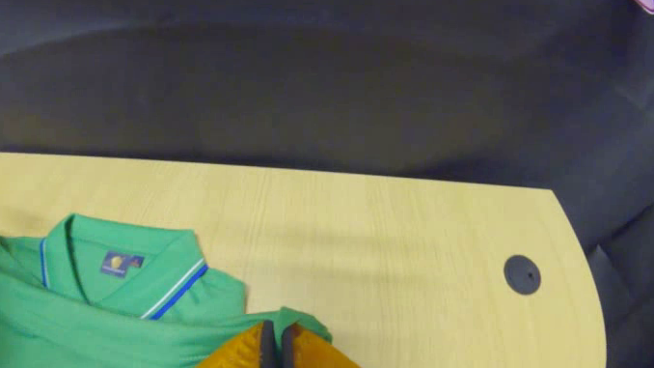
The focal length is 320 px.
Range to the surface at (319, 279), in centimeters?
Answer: 25.9 centimeters.
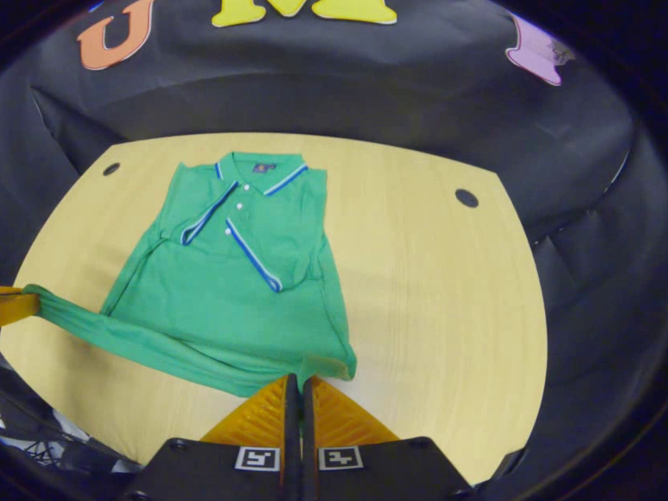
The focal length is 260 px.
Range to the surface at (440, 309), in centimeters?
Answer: 32.9 centimeters.
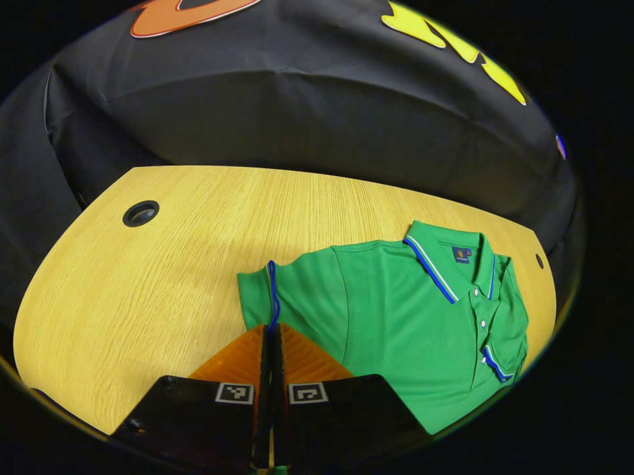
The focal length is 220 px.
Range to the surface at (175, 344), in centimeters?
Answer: 10.9 centimeters.
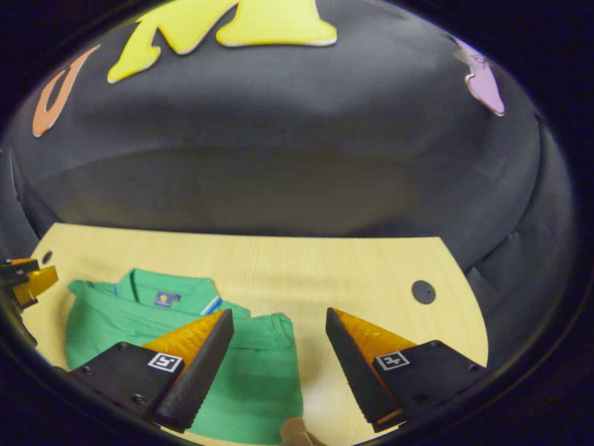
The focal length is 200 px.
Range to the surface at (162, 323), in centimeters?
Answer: 18.5 centimeters.
